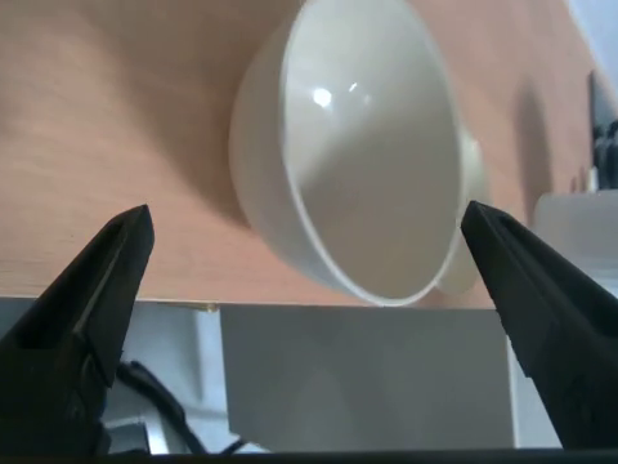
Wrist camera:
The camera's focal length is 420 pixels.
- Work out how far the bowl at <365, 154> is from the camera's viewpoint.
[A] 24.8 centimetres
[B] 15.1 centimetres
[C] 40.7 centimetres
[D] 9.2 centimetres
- [A] 24.8 centimetres
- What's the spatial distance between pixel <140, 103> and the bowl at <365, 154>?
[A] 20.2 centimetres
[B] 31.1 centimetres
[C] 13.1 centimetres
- [C] 13.1 centimetres
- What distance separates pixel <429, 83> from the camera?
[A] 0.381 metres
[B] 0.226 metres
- [B] 0.226 metres
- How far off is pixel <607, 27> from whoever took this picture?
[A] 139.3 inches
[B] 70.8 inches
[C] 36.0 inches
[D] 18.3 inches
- [C] 36.0 inches
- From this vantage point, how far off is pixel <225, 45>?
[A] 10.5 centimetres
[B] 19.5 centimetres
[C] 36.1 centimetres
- [B] 19.5 centimetres
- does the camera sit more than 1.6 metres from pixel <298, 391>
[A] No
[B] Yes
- [A] No
